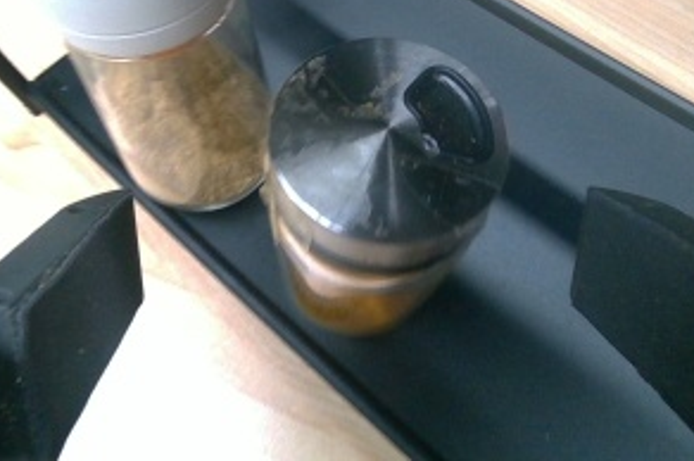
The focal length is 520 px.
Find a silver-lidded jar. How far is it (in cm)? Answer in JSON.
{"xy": [388, 153], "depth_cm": 11.5}
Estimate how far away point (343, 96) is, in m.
0.122
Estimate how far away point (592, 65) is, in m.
0.258
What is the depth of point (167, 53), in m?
0.145
